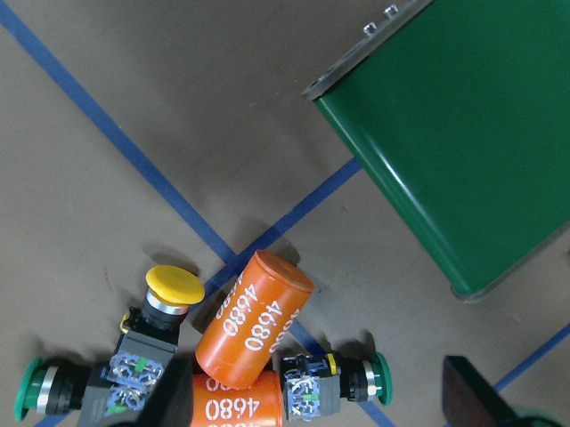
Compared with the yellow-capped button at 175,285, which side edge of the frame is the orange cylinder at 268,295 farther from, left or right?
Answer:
left
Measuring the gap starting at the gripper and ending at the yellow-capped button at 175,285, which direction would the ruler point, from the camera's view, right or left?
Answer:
left
